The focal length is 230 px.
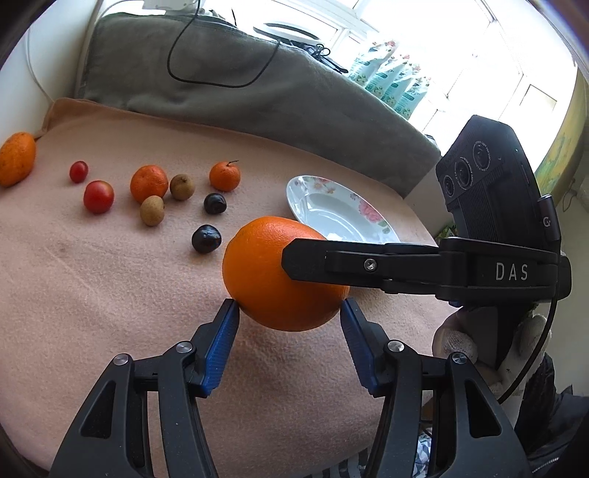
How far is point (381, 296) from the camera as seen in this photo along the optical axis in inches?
9.58

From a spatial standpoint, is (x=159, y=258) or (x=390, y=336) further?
(x=390, y=336)

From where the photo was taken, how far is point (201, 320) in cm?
14.3

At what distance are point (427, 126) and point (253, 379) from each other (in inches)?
68.05

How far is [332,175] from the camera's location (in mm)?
426

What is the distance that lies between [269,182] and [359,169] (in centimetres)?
27.8

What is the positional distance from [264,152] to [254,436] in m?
0.385

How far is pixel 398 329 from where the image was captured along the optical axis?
0.720 ft

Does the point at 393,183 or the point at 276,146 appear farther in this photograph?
the point at 393,183

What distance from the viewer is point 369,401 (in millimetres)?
146

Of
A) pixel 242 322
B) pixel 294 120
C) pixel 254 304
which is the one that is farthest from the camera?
pixel 294 120

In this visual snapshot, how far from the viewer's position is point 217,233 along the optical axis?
0.182 meters

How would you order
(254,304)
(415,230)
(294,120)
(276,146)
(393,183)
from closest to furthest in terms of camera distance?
(254,304) < (294,120) < (276,146) < (415,230) < (393,183)

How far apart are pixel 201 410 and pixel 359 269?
0.120 metres

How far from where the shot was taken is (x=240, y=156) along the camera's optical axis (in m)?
0.325

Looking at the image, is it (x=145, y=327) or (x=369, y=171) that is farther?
(x=369, y=171)

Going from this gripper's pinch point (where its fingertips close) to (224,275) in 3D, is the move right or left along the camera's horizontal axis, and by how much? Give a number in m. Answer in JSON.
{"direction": "left", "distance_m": 0.036}

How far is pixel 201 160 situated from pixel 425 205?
67.8 centimetres

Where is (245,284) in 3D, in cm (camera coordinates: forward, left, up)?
(11.1, 2.2, -2.0)

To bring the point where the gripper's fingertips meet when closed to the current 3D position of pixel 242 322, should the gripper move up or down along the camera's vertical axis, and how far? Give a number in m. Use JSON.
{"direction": "down", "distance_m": 0.022}

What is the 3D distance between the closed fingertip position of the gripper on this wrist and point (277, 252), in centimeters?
3.7

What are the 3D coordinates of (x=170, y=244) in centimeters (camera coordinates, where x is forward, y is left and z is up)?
(17.4, 10.2, 0.0)

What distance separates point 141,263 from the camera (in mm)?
148

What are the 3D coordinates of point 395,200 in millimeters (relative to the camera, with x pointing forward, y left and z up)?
(518, -264, 110)

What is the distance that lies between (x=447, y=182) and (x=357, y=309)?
0.406ft

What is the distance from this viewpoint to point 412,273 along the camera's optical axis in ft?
0.221

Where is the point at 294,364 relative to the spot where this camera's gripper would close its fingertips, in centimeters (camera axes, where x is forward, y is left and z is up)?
(1.8, -0.3, -5.2)
